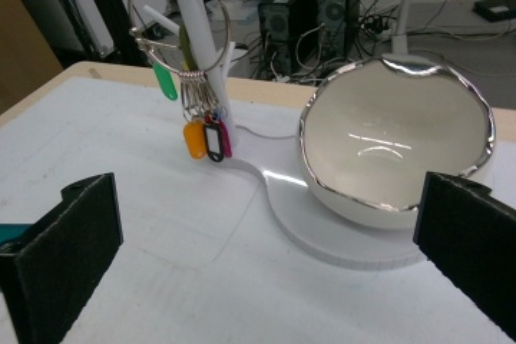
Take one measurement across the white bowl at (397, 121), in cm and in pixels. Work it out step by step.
Actual size ≈ 12.6 cm
Edge pixels: (318, 197), (459, 76)
Size in pixels = sqrt((459 - 318)^2 + (197 - 76)^2) = 186 px
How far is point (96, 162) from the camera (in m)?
0.404
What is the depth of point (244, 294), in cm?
25.1
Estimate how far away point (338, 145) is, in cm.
27.6
